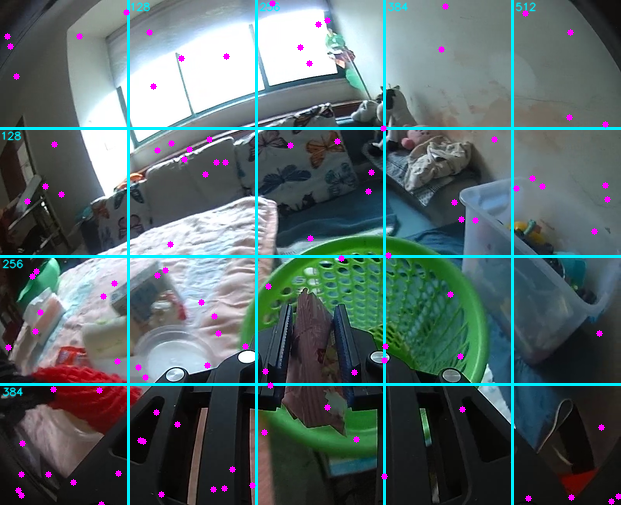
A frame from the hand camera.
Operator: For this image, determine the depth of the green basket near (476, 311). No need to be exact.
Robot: Approximately 208 millimeters
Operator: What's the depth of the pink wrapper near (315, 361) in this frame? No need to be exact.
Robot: Approximately 98 millimeters
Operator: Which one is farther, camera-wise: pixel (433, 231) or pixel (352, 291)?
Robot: Pixel (433, 231)
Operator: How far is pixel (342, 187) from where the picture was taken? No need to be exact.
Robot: Approximately 1201 millimeters
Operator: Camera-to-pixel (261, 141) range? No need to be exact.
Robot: Approximately 1091 millimeters
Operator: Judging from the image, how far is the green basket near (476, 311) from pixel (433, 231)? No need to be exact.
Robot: Approximately 658 millimeters
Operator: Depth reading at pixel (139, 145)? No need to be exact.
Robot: Approximately 1683 millimeters
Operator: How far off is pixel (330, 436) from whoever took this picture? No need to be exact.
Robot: Approximately 152 millimeters
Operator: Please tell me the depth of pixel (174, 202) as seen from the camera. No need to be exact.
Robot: Approximately 1128 millimeters
